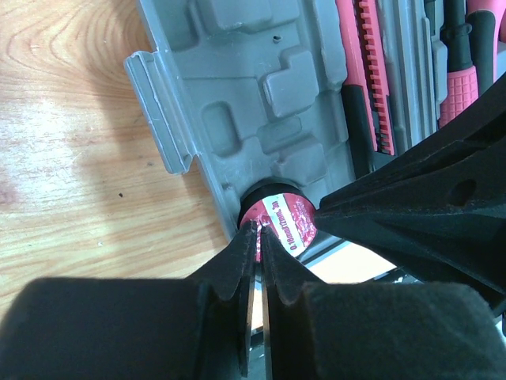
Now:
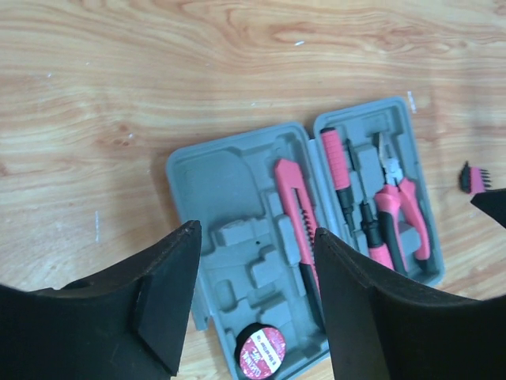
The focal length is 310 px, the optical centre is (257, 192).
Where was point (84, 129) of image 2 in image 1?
out of view
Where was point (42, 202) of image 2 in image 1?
out of view
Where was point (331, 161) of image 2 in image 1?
out of view
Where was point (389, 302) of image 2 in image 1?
on the gripper
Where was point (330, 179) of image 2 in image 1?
out of view
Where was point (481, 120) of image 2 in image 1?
out of view
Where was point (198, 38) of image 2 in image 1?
out of view
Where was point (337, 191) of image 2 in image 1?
out of view
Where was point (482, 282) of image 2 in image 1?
out of view
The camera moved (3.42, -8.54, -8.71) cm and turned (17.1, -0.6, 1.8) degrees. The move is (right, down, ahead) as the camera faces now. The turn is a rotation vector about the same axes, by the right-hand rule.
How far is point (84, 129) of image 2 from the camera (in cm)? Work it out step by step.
Match in image 1: out of view, so can't triangulate
Estimated depth ≈ 21.4 cm
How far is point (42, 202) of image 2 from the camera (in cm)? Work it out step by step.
Match in image 1: out of view, so can't triangulate
Estimated depth ≈ 20.2 cm
